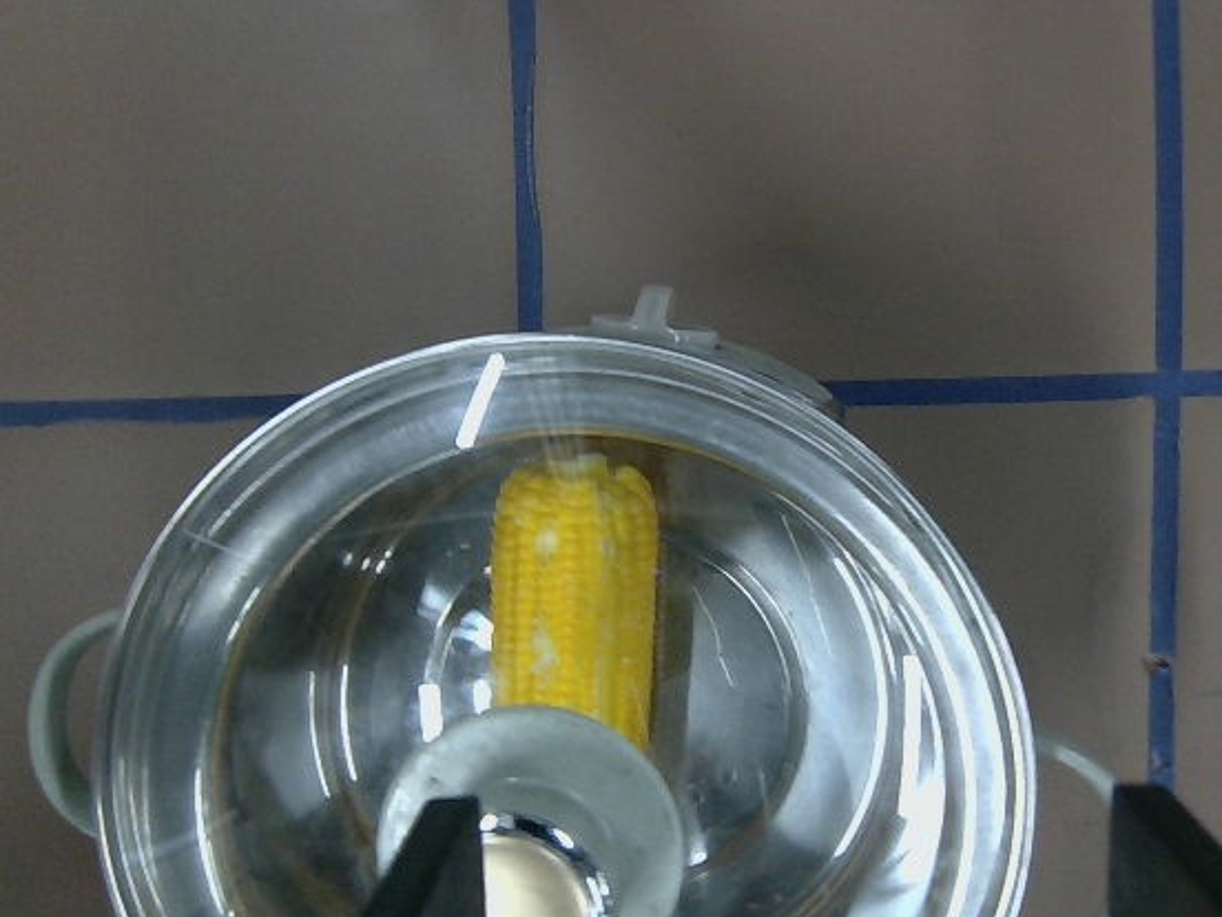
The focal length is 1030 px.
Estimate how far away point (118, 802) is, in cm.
27.5
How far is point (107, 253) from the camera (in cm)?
40.5
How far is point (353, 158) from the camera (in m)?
0.40
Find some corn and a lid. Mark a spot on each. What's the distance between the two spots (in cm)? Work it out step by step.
Corn: pixel (572, 523), depth ≈ 30.5 cm
Lid: pixel (820, 696), depth ≈ 36.5 cm
Difference in the image plane ≈ 10.4 cm
Depth difference = 36.5 - 30.5 = 6.0 cm
Total distance = √(difference in the image plane² + depth difference²) = √(10.4² + 6.0²) = 12.0 cm
